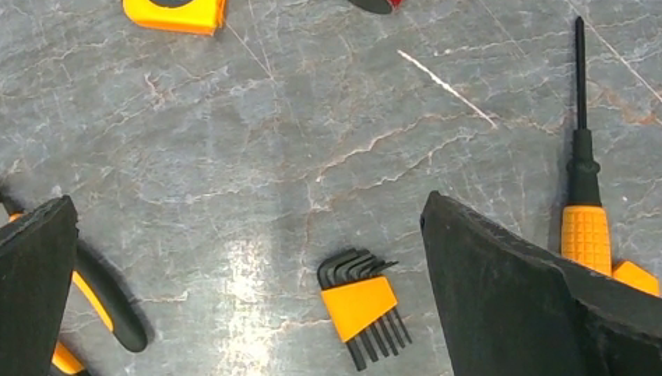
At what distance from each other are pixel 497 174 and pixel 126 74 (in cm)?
22.3

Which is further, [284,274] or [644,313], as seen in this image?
[284,274]

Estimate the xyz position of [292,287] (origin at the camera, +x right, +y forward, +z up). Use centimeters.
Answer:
(-2.2, 34.1, -5.5)

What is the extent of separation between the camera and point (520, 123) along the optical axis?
346 millimetres

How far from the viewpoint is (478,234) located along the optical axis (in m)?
0.121

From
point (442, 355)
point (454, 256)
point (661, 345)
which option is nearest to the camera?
point (661, 345)

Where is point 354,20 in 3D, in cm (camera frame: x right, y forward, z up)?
(1.3, 35.3, 9.9)

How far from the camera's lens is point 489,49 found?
1.148 feet

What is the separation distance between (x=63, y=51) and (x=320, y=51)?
16.0 centimetres

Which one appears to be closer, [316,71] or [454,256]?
[454,256]

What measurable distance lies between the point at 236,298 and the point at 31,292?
232 mm

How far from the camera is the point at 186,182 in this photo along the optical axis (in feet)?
1.139

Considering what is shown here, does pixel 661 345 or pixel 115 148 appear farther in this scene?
pixel 115 148

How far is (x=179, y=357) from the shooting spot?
1.114 ft

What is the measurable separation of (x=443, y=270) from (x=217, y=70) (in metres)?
0.247

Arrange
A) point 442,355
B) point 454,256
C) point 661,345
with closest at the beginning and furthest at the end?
1. point 661,345
2. point 454,256
3. point 442,355

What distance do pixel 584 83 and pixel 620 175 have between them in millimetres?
53

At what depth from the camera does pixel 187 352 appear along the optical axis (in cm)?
34.0

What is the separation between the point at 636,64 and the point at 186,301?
282 millimetres

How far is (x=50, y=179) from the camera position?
0.349 m

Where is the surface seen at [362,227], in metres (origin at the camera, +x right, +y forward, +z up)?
(0.016, 0.344, -0.021)

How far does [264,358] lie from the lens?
33.9 centimetres

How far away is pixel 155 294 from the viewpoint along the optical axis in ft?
1.124
